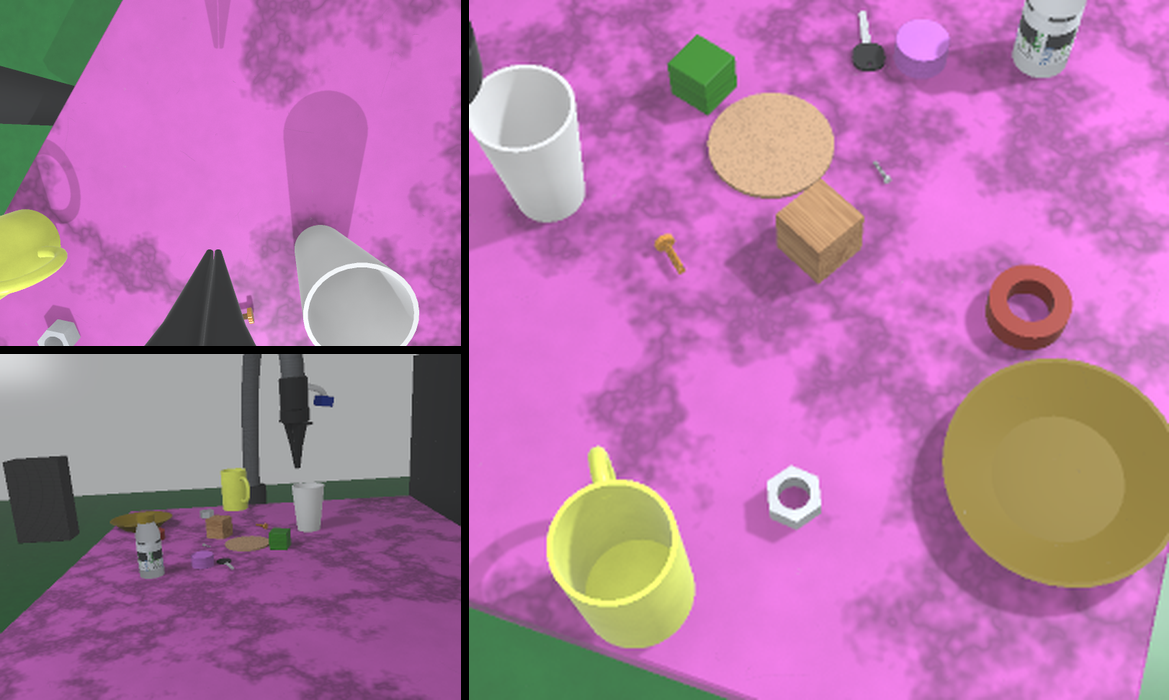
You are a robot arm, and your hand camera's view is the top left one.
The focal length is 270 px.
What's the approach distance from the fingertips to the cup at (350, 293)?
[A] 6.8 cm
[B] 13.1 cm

[A] 6.8 cm

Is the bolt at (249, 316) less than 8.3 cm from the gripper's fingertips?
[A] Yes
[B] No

[B] No

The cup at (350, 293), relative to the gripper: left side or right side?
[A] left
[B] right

[B] right

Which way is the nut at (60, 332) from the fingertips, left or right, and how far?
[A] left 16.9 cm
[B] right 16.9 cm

[A] left 16.9 cm

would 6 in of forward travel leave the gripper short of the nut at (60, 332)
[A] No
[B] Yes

[A] No

